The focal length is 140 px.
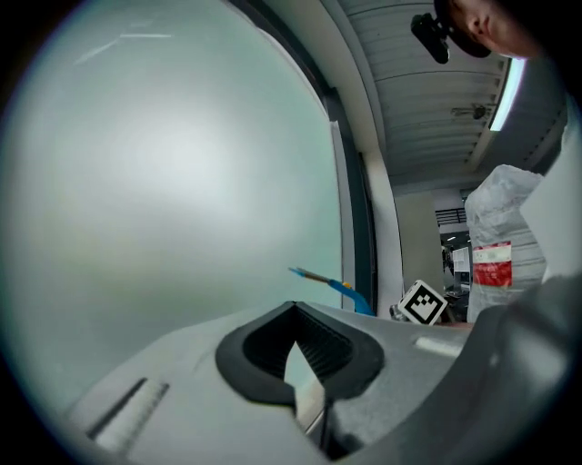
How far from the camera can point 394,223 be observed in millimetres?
1243

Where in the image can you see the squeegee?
(333,284)

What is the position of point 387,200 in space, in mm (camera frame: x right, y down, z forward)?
(1058, -372, 1321)

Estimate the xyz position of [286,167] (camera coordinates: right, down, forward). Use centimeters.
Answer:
(-1.2, -15.1, 29.5)

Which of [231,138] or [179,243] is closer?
[179,243]

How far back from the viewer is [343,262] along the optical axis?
56.2cm

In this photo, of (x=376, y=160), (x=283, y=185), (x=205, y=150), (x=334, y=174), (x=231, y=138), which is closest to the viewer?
(x=205, y=150)

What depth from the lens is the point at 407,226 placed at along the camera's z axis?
3.823 ft

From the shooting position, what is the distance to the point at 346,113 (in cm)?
107.3

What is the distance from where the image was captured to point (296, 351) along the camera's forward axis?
0.878 ft

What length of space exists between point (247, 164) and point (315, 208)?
0.24m

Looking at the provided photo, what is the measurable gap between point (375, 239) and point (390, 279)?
1.442 feet

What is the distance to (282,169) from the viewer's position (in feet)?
0.92

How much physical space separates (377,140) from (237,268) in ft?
6.63

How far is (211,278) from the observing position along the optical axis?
145mm

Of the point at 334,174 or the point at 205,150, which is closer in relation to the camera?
the point at 205,150

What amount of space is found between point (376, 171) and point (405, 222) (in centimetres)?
71.9

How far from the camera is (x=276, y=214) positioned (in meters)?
0.25
